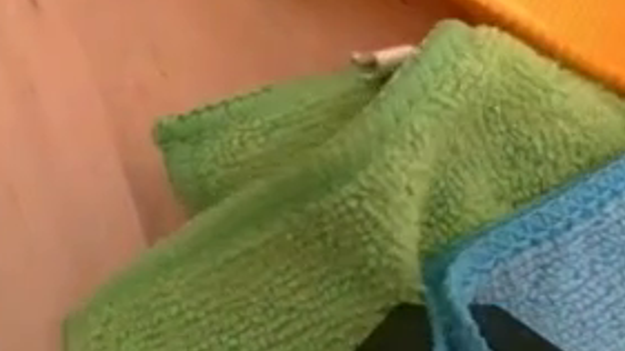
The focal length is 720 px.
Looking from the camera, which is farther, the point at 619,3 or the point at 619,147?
the point at 619,3

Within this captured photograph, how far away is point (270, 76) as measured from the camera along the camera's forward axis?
14.8 centimetres

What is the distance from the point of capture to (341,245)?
10.5 cm

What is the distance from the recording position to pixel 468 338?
0.090 meters

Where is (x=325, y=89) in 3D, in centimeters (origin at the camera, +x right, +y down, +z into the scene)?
(0.3, -1.4, 12.2)

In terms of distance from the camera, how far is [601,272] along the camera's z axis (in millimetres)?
110

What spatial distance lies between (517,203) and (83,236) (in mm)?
80

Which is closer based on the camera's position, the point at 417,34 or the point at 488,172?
the point at 488,172

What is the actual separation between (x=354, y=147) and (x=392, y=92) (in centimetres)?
1.2

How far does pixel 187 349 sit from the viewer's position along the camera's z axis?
0.362 ft

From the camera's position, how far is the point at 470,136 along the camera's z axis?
0.375ft

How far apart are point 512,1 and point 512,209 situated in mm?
44

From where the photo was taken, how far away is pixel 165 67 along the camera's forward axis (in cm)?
14.7

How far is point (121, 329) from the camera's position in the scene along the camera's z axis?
0.115m

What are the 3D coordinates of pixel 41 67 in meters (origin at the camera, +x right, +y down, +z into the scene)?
(-0.052, -0.021, 0.145)

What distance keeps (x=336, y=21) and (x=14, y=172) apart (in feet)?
0.227

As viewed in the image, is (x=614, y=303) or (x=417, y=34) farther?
(x=417, y=34)
